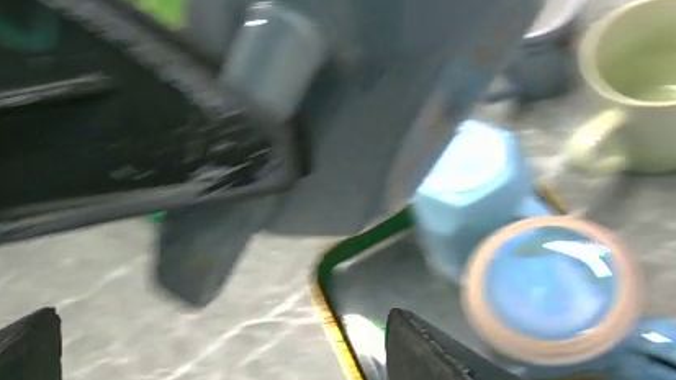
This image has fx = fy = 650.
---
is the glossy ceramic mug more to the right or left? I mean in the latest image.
right
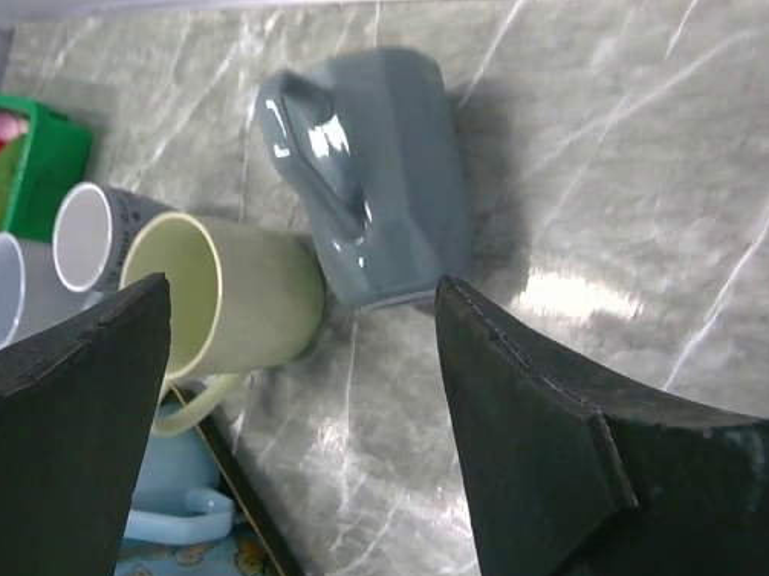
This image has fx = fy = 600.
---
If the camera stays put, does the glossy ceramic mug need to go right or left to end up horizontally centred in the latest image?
right
